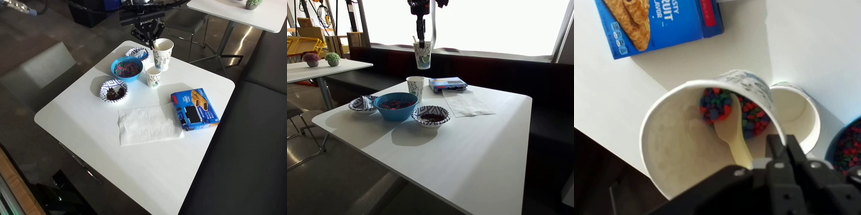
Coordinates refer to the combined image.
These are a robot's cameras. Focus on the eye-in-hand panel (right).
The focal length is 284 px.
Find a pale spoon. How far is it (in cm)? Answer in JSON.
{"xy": [731, 133], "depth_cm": 22.8}
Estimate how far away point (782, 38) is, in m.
0.39
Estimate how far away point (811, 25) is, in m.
0.38
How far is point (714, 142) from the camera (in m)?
0.24
